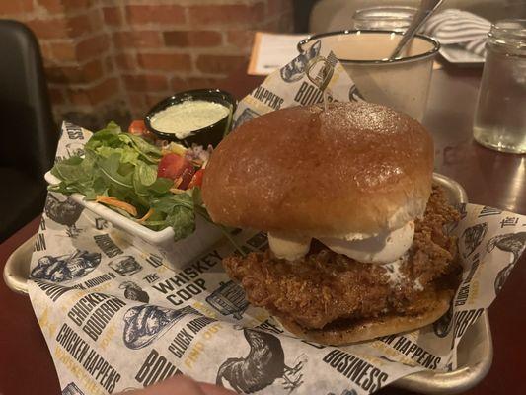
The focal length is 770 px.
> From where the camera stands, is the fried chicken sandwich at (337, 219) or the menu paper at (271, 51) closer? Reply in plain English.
In this photo, of the fried chicken sandwich at (337, 219) and the menu paper at (271, 51), the one closer to the camera is the fried chicken sandwich.
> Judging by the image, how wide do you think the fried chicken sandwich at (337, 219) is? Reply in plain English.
From the image, the width of the fried chicken sandwich at (337, 219) is estimated at 13.5 centimeters.
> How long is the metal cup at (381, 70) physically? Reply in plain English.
The longest visible dimension of the metal cup at (381, 70) is 8.8 centimeters.
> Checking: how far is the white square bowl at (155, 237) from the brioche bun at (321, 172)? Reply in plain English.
In the real scene, the white square bowl at (155, 237) and the brioche bun at (321, 172) are separated by 11.3 centimeters, point to point.
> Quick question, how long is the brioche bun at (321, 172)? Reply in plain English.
A ruler laid along the brioche bun at (321, 172) would read about 12.3 centimeters.
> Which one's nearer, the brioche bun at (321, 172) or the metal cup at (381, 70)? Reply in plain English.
From the camera's viewpoint, the closer of the brioche bun at (321, 172) and the metal cup at (381, 70) is the brioche bun.
